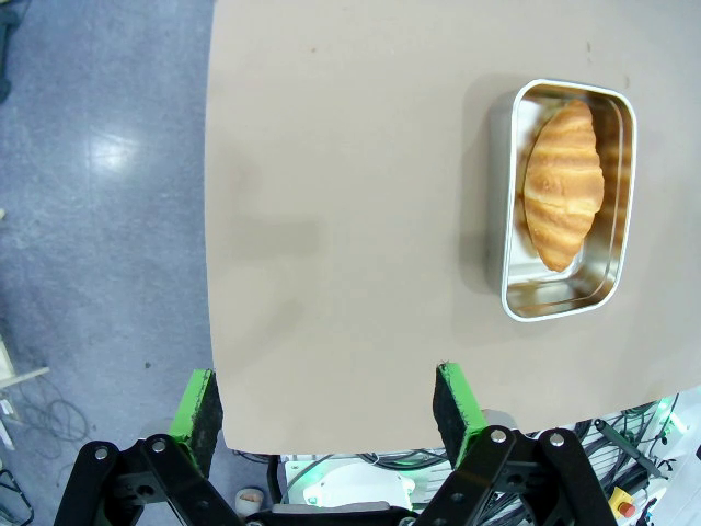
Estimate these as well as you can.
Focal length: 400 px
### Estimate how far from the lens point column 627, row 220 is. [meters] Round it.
Around 0.28 meters

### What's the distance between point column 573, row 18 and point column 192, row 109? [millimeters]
Around 1039 millimeters

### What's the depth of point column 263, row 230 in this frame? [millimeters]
Around 310 millimeters

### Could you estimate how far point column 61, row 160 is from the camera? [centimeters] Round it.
Around 104 centimeters

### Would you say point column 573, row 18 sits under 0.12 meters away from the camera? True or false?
False

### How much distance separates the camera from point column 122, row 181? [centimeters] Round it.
Around 109 centimeters

